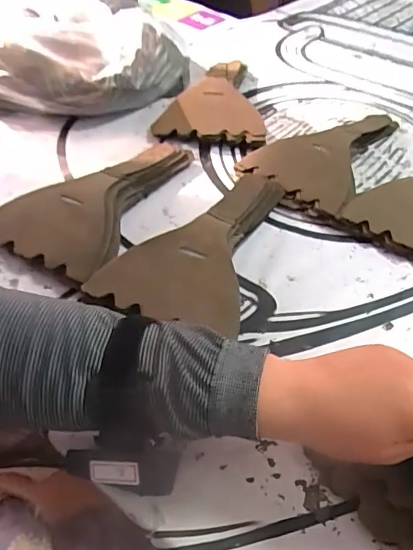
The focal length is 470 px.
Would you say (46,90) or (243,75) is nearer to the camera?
(46,90)

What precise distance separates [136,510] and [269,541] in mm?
95

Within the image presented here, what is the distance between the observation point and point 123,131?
0.719 meters

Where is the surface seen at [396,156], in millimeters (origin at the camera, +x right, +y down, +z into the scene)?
(275, -170, 655)

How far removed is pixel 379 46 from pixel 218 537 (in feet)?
3.224

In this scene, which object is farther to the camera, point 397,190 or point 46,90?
point 46,90

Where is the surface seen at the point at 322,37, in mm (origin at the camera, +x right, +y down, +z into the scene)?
(250, -494, 992)

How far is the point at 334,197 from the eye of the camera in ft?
1.836

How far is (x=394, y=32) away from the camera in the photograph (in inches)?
41.05

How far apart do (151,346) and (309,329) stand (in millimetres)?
186

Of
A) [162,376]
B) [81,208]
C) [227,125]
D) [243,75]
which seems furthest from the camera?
[243,75]

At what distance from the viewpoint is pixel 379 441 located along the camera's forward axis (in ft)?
0.874

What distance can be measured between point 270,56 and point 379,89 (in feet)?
0.773

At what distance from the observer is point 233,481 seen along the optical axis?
33.8cm

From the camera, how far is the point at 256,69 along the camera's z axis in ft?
3.020

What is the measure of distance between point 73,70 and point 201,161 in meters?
0.215

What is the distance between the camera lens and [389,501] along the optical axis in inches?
11.83

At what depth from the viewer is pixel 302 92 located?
0.797 metres

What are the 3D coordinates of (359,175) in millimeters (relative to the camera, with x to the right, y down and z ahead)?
(208, -132, 616)

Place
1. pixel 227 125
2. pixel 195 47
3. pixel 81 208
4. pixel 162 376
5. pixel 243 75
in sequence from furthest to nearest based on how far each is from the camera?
pixel 195 47 → pixel 243 75 → pixel 227 125 → pixel 81 208 → pixel 162 376

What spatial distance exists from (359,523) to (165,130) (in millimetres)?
552

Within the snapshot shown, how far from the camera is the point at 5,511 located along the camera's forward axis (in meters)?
0.389

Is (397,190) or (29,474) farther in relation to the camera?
(397,190)
